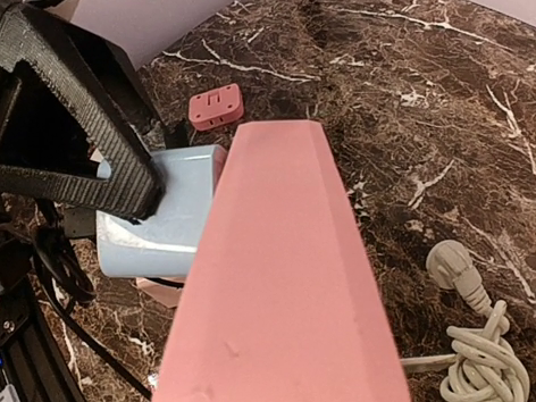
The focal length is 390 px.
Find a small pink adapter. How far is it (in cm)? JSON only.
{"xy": [216, 108], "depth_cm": 44.7}
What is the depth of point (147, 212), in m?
0.113
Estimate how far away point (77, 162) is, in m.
0.150
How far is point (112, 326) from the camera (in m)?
0.342
